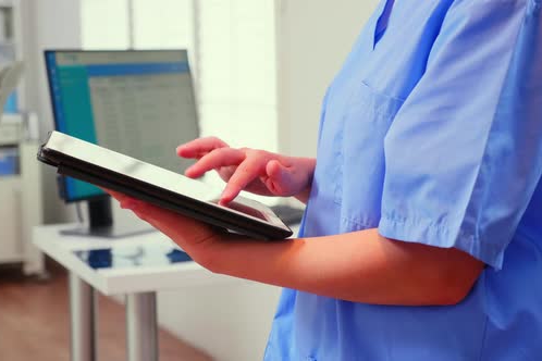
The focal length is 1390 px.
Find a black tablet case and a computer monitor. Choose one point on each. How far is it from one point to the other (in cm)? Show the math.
Black tablet case: at (159, 197), depth ≈ 137.9 cm
Computer monitor: at (121, 113), depth ≈ 280.3 cm
Difference across the image ≈ 24.4 cm
Depth difference = 280.3 - 137.9 = 142.4 cm
Distance = √(difference across the image² + depth difference²) = √(24.4² + 142.4²) = 144.5 cm
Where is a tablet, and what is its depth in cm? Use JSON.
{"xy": [158, 186], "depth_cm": 137.5}
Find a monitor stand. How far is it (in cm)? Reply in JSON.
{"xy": [106, 223], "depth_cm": 288.4}
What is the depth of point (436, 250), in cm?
129.4
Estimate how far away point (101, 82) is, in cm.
278.9
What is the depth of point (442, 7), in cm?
132.7
